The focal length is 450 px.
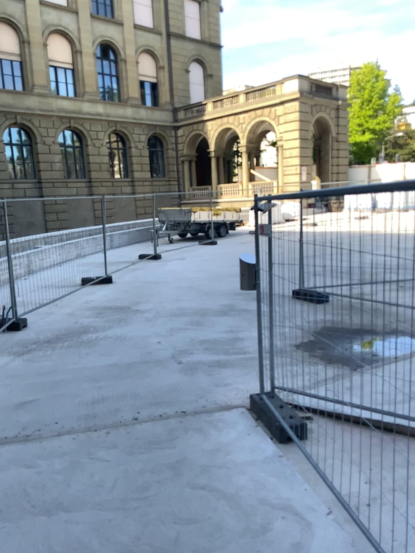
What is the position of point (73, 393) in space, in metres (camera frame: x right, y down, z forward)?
(-1.40, 1.29, 4.77)

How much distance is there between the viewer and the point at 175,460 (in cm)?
325

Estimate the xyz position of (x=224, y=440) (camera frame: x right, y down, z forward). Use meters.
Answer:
(0.14, 1.33, 3.54)

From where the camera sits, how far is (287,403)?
428cm

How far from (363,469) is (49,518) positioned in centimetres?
211

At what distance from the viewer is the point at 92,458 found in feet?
11.0

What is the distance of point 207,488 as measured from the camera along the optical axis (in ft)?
9.35

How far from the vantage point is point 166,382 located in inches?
197

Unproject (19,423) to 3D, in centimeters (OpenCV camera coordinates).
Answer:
(-167, 137, 406)

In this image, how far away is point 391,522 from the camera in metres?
2.67

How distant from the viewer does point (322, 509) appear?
2.54 metres

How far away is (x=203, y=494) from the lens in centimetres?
278

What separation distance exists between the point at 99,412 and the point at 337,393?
2268mm

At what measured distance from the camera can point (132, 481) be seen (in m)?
2.99
